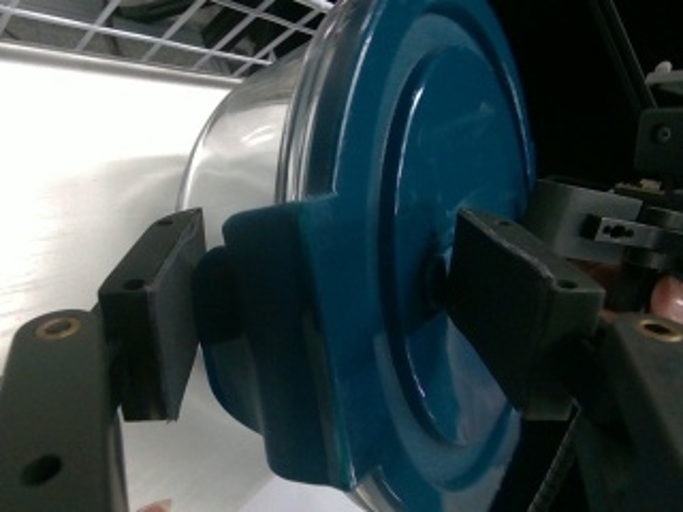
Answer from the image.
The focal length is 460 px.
Out of the surface at (462, 306) and the surface at (359, 363), the one further from the camera is the surface at (462, 306).
Out of the surface at (22, 169) and the surface at (346, 257), the one further from the camera is the surface at (22, 169).
Out of the surface at (9, 263) and the surface at (363, 107), the one further from the camera is the surface at (9, 263).
The surface at (359, 363) lies at a distance from the surface at (346, 257) of about 21 millimetres.
The distance of the surface at (363, 107) from the surface at (9, 263) is about 98 millimetres.
The camera sees the surface at (357, 73) at a depth of 84 millimetres.
